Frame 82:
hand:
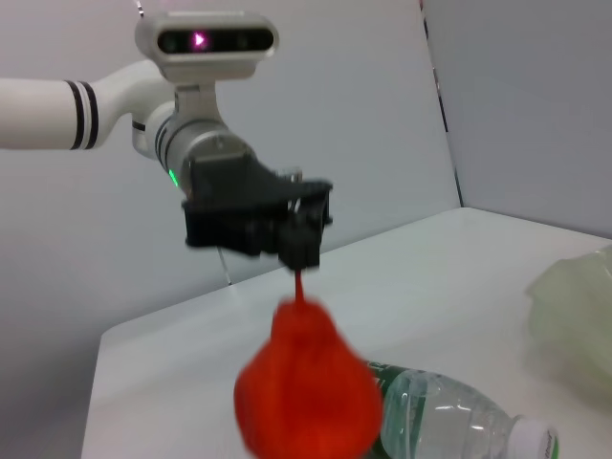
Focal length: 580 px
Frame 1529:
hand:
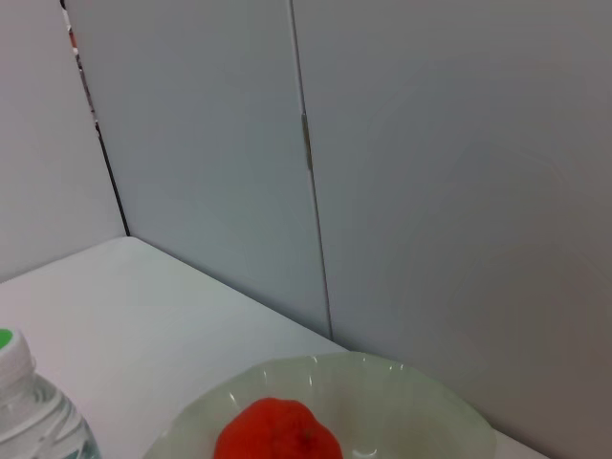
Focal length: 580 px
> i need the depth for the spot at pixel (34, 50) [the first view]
76.2 cm.
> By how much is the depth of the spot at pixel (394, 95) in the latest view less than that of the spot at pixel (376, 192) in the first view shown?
54.4 cm.
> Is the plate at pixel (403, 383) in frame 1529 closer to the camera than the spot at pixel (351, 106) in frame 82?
Yes.
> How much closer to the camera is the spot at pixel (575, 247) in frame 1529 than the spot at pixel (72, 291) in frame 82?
50.0 cm.
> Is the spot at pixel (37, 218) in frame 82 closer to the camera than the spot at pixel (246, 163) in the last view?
No.
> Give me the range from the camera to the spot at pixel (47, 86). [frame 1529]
71.5 cm.
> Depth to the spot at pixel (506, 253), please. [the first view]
71.3 cm.
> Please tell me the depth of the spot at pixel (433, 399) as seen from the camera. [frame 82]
35.6 cm.
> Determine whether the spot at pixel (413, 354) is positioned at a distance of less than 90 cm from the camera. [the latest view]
Yes.
